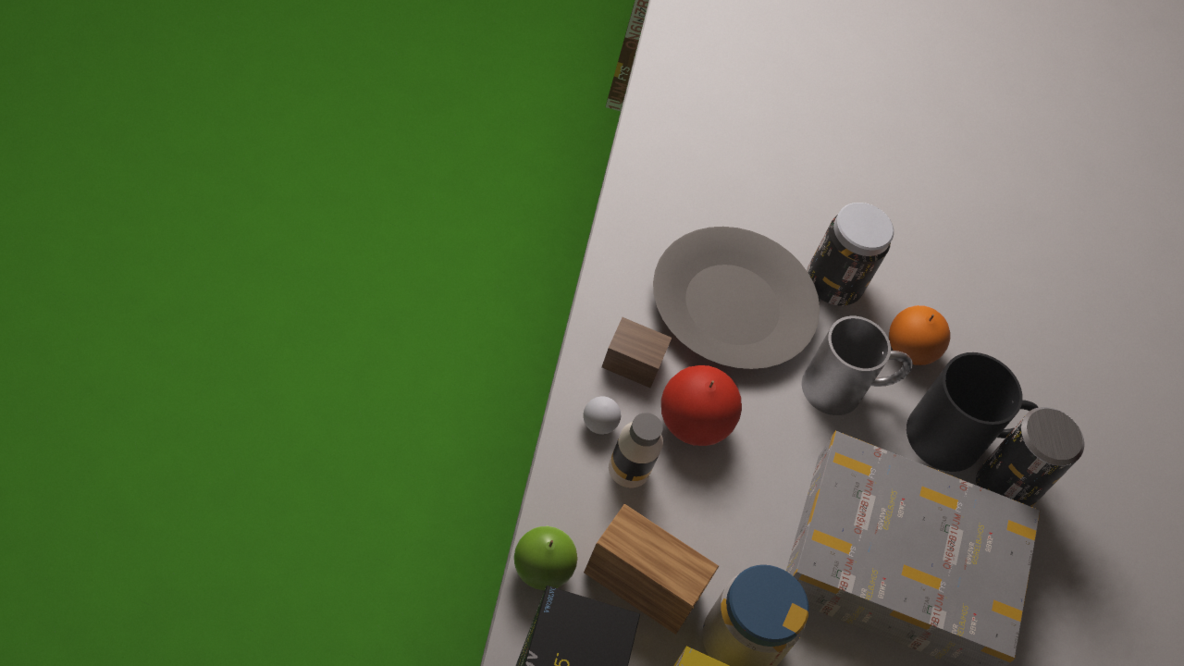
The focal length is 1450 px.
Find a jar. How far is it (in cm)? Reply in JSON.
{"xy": [850, 253], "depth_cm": 154.7}
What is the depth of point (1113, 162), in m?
1.83
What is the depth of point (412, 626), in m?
2.33
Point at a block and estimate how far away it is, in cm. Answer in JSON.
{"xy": [635, 352], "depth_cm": 149.5}
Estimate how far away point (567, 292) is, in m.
2.74
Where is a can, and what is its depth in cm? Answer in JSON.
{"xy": [1032, 456], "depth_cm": 142.2}
